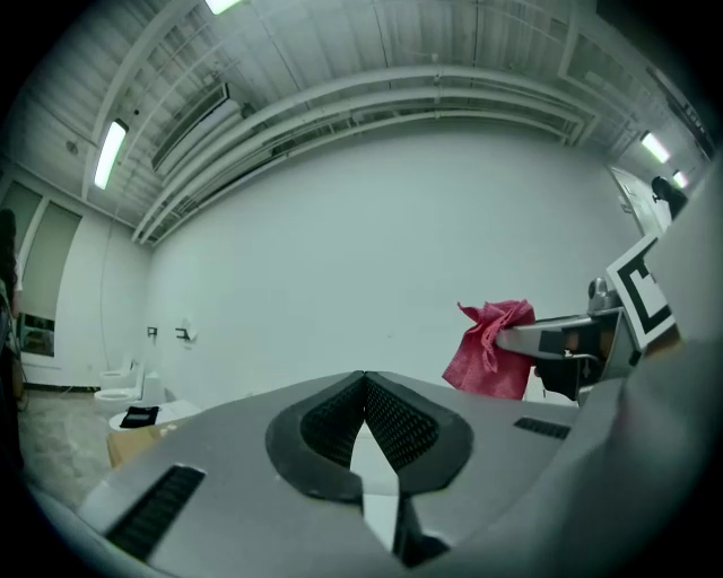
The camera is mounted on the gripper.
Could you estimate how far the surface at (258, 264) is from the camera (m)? 1.091 metres.
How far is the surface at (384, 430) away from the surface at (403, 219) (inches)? 38.7 inches.
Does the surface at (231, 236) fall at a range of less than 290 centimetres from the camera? Yes.
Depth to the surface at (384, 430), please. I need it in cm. 8.1 centimetres.
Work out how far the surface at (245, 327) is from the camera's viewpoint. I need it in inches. 38.9 inches.
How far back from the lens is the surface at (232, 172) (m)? 1.311 metres.
